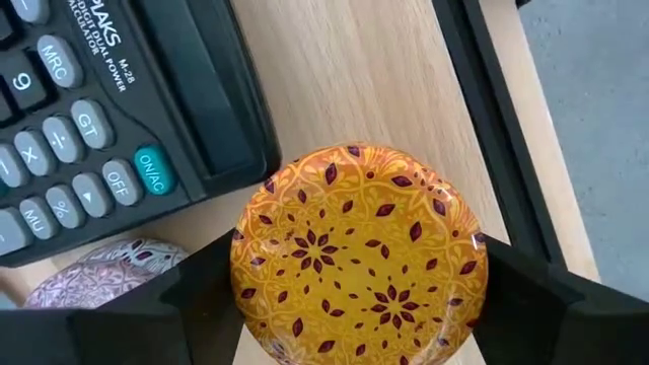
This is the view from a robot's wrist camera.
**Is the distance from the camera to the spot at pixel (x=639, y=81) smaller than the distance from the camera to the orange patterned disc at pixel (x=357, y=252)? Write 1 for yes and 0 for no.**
0

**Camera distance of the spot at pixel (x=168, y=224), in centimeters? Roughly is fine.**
Approximately 15 cm

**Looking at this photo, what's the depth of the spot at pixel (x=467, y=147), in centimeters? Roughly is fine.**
Approximately 14 cm

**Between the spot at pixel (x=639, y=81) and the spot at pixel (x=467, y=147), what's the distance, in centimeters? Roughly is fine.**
Approximately 119 cm

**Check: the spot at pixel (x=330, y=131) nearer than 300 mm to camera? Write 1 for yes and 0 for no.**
1

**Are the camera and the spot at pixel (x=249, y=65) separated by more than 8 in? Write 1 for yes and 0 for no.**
0

